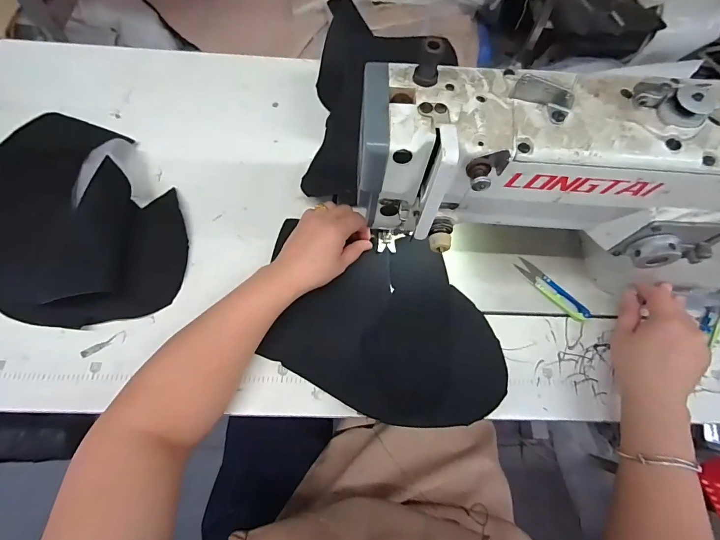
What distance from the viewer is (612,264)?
45.1cm

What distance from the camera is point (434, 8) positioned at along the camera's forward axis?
1283 mm

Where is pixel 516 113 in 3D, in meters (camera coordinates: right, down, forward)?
(0.109, -0.109, 0.257)

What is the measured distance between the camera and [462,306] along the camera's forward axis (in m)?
0.434

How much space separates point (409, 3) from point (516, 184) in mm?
1319

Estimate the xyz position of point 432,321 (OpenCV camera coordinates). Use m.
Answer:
(0.083, 0.060, 0.424)

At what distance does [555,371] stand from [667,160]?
252 mm

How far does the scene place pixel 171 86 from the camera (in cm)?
55.8

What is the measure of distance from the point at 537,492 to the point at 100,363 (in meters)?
1.057

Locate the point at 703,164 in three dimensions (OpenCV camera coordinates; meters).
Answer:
(0.238, -0.073, 0.256)

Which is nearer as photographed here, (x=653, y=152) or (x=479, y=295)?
(x=653, y=152)

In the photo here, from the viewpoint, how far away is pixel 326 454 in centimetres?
52.9

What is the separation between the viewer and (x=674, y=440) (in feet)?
1.107

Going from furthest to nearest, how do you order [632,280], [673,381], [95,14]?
1. [95,14]
2. [632,280]
3. [673,381]

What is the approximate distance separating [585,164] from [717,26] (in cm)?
140.7

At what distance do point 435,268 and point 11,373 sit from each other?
482 mm

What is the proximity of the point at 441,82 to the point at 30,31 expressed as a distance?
1.035 meters

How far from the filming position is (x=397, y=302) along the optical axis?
431 millimetres

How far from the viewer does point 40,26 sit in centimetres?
81.8

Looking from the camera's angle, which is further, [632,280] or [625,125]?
[632,280]

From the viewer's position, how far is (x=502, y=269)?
46.6 cm

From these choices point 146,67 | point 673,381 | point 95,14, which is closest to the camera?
point 673,381
